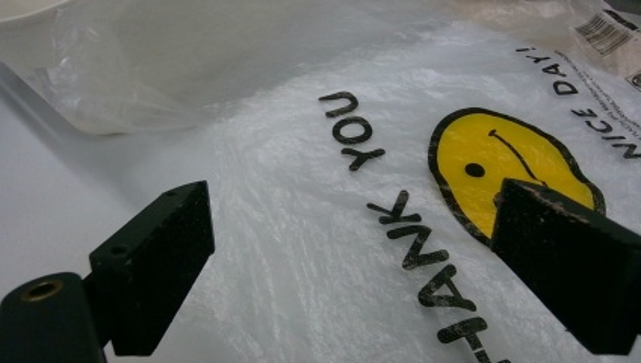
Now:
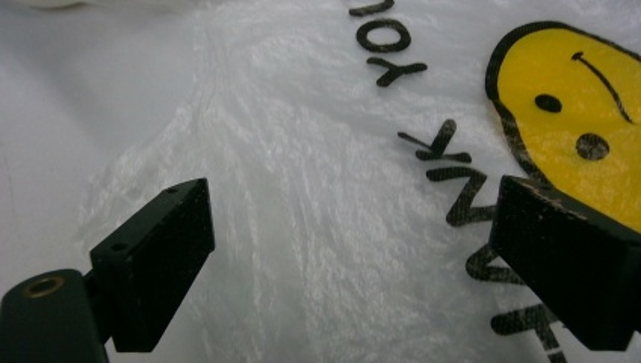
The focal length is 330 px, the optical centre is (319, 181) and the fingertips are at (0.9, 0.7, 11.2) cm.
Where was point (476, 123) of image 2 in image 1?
[423, 191]
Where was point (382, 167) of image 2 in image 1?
[356, 231]
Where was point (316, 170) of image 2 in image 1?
[311, 237]
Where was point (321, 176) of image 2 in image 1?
[314, 242]
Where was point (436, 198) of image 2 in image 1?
[394, 251]
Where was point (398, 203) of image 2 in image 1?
[369, 257]
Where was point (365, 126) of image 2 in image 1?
[343, 201]
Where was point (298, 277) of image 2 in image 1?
[304, 316]
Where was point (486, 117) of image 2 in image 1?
[429, 185]
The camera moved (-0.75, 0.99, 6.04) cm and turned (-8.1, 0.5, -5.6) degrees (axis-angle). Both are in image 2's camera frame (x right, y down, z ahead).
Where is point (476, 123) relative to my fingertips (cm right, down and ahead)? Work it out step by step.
In image 1: (423, 191)
Lens distortion: small
Without the rotation = (423, 191) rotated by (8.1, -0.5, 5.6) degrees = (421, 154)
Disparity in x = 421 − 476 = -55 px
Pixels from centre = 421 − 319 = 102 px
Depth = (focal length × move right − pixels from centre × move ahead) ÷ disparity = (330 × (-0.75) − 102 × 6.04) ÷ (-55) = (-247.5 − 616.08) ÷ (-55) = -863.58 ÷ (-55) = 15.7 cm
Right of the camera = (x − centre x) × depth ÷ focal length = (476 − 319) × 15.7 ÷ 330 = 7.5 cm
Down from the camera = (y − centre y) × depth ÷ focal length = (123 − 181) × 15.7 ÷ 330 = -2.8 cm
From the fingertips = (right, down, depth) − fingertips = (7.5, -2.8, 15.7) − (0.9, 0.7, 11.2) = (6.6, -3.5, 4.5) cm
Would closing now pinch that exact spot? no
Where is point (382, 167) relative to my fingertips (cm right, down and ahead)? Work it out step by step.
In image 1: (356, 231)
Lens distortion: small
Without the rotation = (356, 231) rotated by (8.1, -0.5, 5.6) degrees = (350, 187)
Disparity in x = 350 − 382 = -32 px
Pixels from centre = 350 − 319 = 31 px
Depth = (focal length × move right − pixels from centre × move ahead) ÷ disparity = (330 × (-0.75) − 31 × 6.04) ÷ (-32) = (-247.5 − 187.24) ÷ (-32) = -434.74 ÷ (-32) = 13.6 cm
Right of the camera = (x − centre x) × depth ÷ focal length = (382 − 319) × 13.6 ÷ 330 = 2.6 cm
Down from the camera = (y − centre y) × depth ÷ focal length = (167 − 181) × 13.6 ÷ 330 = -0.6 cm
From the fingertips = (right, down, depth) − fingertips = (2.6, -0.6, 13.6) − (0.9, 0.7, 11.2) = (1.7, -1.3, 2.4) cm
Would closing now pinch that exact spot? no
